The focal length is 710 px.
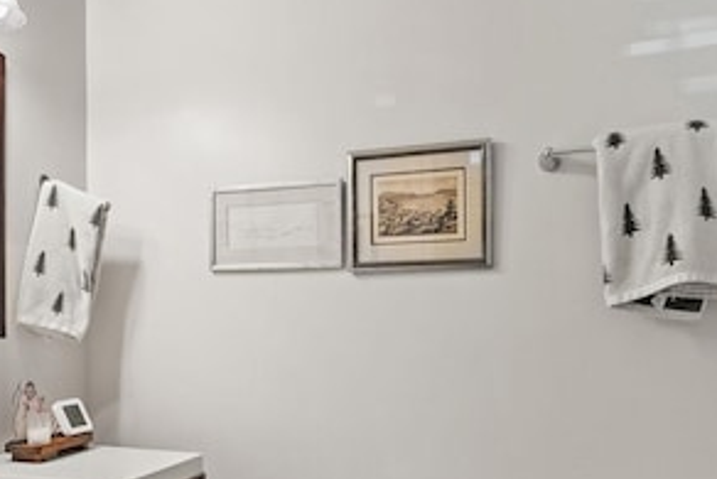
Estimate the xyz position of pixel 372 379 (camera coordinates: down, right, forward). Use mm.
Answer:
(356, 28, 1765)

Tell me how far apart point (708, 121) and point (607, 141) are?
0.21 metres

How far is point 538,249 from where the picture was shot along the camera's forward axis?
1.71 m

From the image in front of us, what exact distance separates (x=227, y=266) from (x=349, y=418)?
524 millimetres

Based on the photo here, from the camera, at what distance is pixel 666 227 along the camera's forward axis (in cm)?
154

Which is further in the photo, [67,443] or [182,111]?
[182,111]

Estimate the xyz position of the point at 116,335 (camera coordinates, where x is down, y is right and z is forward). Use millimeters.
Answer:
(280, -711, 1970)

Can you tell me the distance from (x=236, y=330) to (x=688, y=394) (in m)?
1.07

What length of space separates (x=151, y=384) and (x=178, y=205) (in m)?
0.52

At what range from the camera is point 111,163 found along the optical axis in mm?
2043

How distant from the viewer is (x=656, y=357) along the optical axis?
1.62m

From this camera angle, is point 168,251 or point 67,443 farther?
point 168,251

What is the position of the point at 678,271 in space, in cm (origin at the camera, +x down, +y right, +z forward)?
(7, 62, 150)

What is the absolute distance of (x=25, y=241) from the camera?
177cm

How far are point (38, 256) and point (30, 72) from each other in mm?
509

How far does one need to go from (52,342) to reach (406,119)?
43.6 inches

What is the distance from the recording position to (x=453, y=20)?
1.83 m

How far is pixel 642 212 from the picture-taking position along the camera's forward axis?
5.17 feet

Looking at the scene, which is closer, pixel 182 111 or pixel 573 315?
pixel 573 315

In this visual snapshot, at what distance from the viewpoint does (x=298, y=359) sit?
5.97 ft

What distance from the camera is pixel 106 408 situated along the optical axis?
1.95m
